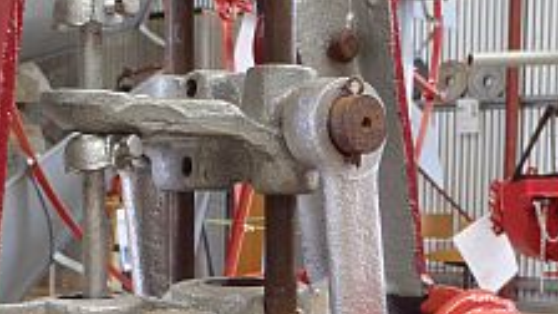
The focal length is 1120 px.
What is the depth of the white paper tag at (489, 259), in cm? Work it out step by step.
Endpoints: (469, 223), (506, 286)
Actual size ≈ 15.8 cm
Apparent size = √((506 − 469)² + (286 − 223)²) = 73 px
Depth = focal length × actual size / apparent size = 1120 × 15.8 / 73 = 242.4 cm
